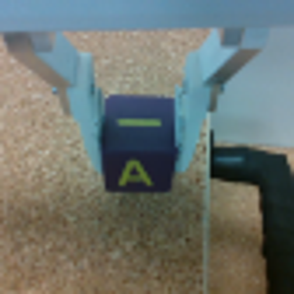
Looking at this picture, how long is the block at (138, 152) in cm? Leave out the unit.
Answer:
5.5
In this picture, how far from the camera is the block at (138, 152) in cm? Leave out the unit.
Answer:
18.9
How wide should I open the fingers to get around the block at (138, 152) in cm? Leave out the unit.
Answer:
3.6
